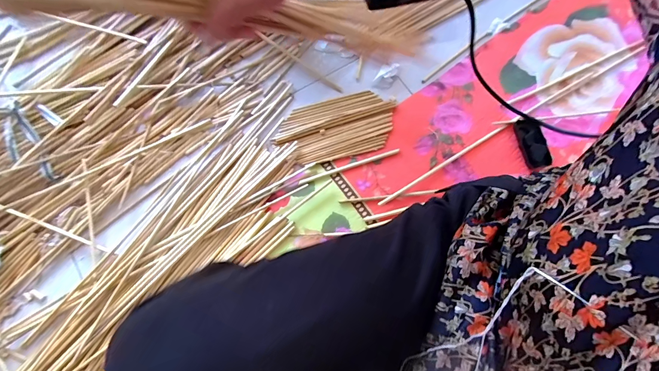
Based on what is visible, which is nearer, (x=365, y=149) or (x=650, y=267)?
(x=650, y=267)

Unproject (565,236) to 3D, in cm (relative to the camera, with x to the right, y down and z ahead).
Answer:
(15.6, 3.4, 23.0)

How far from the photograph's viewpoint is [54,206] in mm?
721

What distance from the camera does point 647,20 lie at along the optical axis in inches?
9.18

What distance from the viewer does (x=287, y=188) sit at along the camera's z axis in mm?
732

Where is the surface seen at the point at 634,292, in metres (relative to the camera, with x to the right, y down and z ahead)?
(0.164, 0.057, 0.188)

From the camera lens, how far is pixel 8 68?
2.748ft

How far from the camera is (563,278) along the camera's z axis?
0.733 feet

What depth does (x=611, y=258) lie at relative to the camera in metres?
0.201

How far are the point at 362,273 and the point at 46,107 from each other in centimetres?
81.4

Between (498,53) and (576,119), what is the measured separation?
24.7 cm

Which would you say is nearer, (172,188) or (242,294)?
(242,294)

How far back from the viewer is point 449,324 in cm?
32.5

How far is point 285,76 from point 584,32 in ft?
2.567

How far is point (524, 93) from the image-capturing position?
817 mm

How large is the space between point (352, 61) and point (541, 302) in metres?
0.681

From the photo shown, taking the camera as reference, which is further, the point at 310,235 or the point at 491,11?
the point at 491,11

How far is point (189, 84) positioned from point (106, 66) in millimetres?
206

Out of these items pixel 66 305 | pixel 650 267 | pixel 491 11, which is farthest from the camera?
pixel 491 11

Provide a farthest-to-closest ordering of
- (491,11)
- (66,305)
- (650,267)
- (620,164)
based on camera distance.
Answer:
(491,11)
(66,305)
(620,164)
(650,267)

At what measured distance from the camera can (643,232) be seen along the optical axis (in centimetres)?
18.9

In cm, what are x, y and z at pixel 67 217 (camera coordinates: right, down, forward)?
(-54.1, 6.6, 72.2)

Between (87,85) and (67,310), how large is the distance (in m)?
0.465
